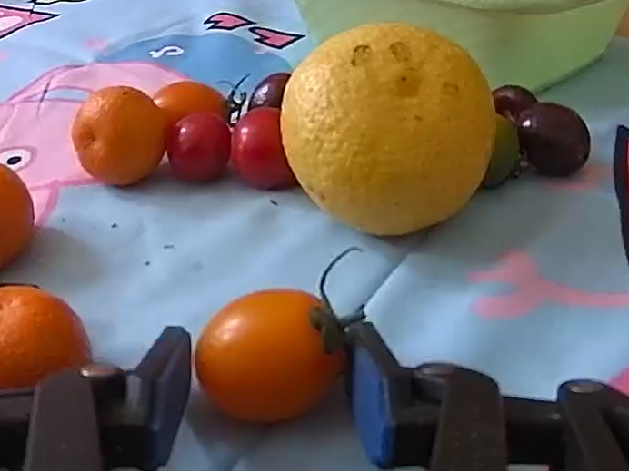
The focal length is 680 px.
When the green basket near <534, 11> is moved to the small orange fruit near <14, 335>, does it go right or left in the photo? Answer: left
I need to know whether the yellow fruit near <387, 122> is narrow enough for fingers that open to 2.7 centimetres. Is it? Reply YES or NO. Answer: NO
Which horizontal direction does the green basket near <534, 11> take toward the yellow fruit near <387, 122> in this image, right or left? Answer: left
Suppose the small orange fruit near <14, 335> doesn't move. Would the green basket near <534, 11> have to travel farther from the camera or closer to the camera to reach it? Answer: closer
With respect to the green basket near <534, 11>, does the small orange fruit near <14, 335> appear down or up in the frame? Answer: down
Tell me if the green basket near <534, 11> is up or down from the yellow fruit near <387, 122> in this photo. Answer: up
